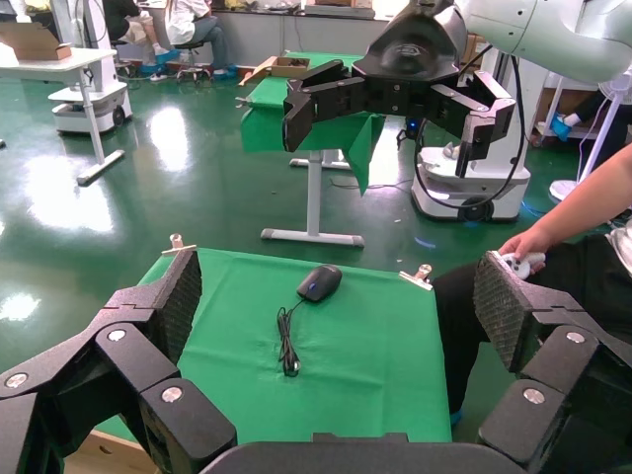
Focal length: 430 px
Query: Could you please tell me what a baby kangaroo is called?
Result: A joey.
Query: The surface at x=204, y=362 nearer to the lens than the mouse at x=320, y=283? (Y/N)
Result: Y
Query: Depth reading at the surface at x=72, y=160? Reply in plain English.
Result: About 316.0 cm.
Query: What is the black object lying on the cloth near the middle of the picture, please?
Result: A computer mouse with a cord.
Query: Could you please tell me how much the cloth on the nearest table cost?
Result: Can't tell from the photo.
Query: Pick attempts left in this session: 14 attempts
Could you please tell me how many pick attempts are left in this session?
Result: There are 14 attempts left in this session.
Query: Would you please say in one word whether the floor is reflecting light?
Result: Yes
